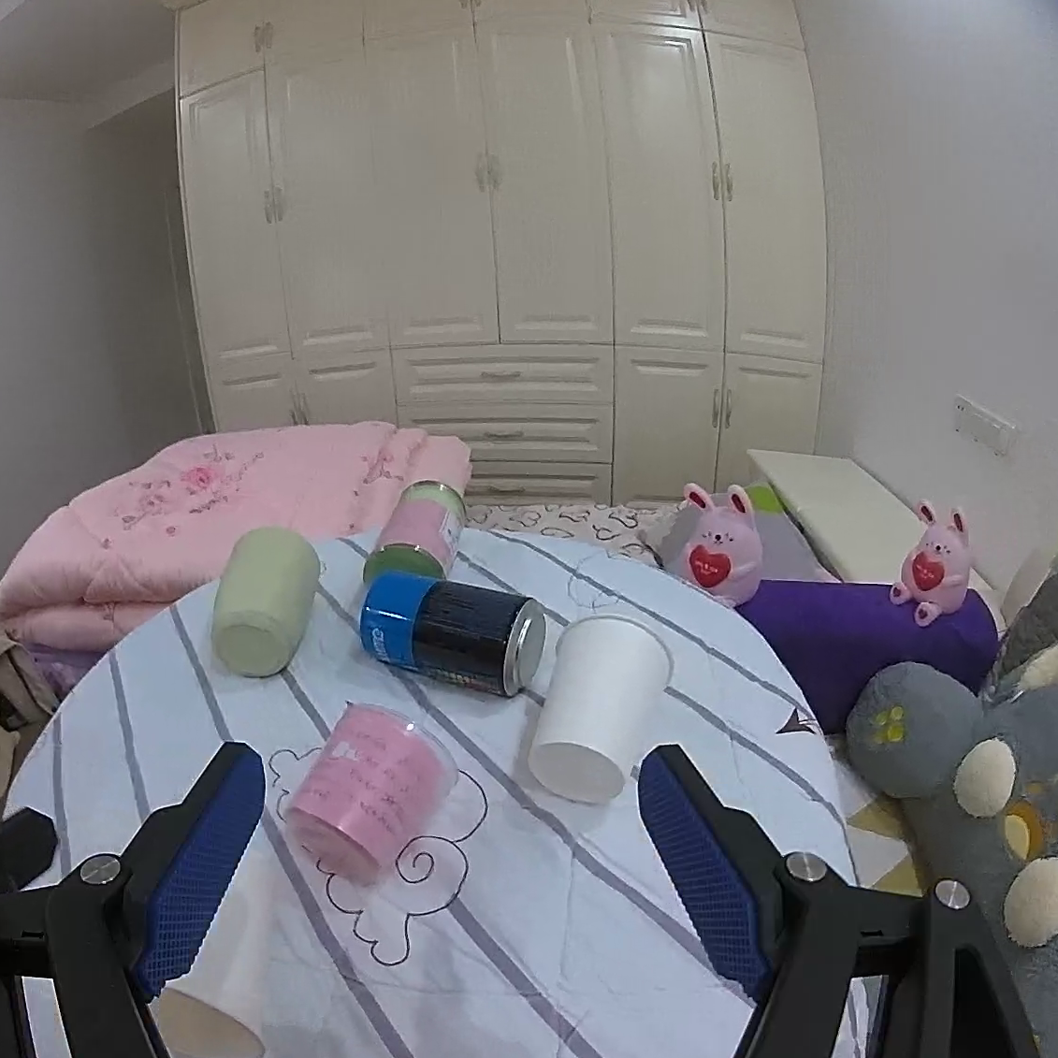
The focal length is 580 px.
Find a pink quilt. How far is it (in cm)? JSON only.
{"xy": [138, 541], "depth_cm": 98.8}
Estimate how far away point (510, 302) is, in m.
1.771
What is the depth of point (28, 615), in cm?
101.4
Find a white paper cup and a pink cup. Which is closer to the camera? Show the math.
White paper cup: pixel (611, 672), depth ≈ 29.1 cm
Pink cup: pixel (377, 781), depth ≈ 25.0 cm
Depths: 25.0 < 29.1
Closer: pink cup
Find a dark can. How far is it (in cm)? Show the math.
Pixel: (460, 633)
Opposite edges: (440, 679), (463, 584)
Apparent size = √((463 - 440)² + (679 - 584)²) = 98 px
Real size ≈ 6.3 cm
Distance = focal length × real size / apparent size = 580 × 6.3 / 98 = 37.3 cm
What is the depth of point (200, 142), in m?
1.547
